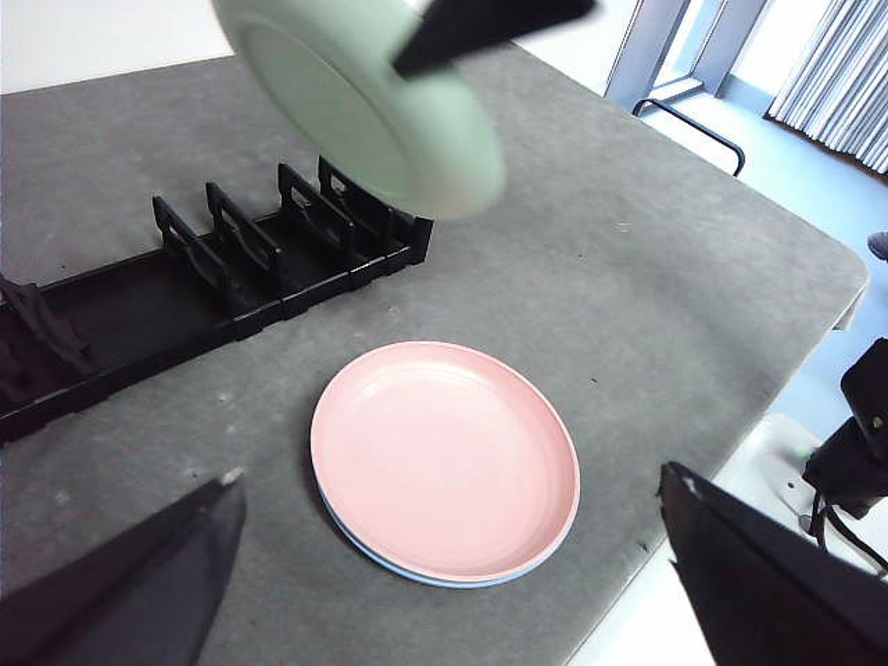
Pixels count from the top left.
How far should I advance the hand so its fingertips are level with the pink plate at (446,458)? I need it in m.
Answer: Around 0.316 m to go.
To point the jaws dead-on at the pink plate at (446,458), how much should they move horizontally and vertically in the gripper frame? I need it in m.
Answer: Move 0.008 m to the left and 0.188 m down.
